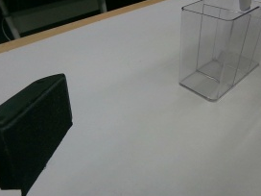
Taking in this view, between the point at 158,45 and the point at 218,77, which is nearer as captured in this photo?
the point at 218,77

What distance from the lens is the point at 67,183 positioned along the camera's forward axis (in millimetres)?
194

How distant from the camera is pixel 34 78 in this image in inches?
13.30

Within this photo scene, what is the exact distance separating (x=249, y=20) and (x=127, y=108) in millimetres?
169

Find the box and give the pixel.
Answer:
[223, 48]

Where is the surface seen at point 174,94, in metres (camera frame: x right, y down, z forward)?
(0.058, -0.004, 0.269)

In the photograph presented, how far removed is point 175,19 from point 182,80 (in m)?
0.26

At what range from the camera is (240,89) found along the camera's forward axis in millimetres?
261

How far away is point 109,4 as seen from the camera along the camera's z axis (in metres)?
2.33

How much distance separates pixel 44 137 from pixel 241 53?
231 mm

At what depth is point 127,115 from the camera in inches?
9.84

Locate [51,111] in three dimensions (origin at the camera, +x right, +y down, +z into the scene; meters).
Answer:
(-0.029, 0.005, 0.080)

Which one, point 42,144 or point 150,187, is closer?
point 42,144

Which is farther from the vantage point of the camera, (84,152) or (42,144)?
(84,152)

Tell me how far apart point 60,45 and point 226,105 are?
0.33m

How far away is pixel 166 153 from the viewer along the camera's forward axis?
0.20 meters

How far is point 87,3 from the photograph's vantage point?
185.9 centimetres

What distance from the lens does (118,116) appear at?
9.88 inches
